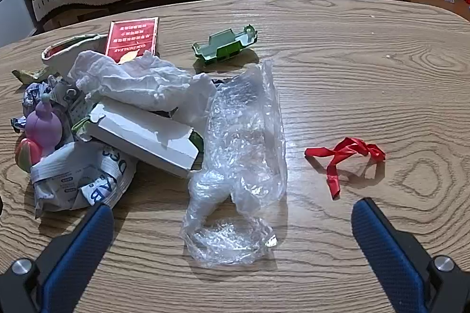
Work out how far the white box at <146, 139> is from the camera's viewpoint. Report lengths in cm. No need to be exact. 22 cm.
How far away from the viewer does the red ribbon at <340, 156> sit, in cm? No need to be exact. 22 cm.
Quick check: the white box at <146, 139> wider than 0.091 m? No.
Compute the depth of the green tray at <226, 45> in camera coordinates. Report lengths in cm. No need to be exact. 34 cm.
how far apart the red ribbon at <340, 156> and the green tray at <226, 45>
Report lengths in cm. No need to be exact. 19 cm.
